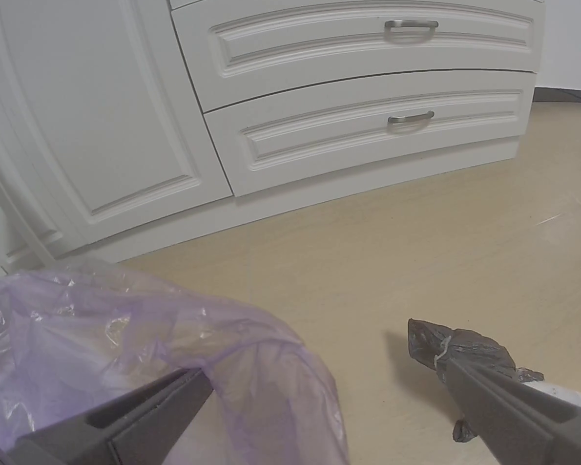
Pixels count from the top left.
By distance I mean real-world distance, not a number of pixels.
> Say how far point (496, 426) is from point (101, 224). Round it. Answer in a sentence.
The 3D distance between point (496, 426) and point (101, 224) comes to 69 cm.
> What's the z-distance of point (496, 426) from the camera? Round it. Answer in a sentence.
The distance between the lens and point (496, 426) is 5 cm.
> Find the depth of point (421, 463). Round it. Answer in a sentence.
Measured from the camera, point (421, 463) is 19 cm away.
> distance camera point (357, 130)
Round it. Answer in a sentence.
Seen from the camera, point (357, 130) lies at a depth of 47 cm.
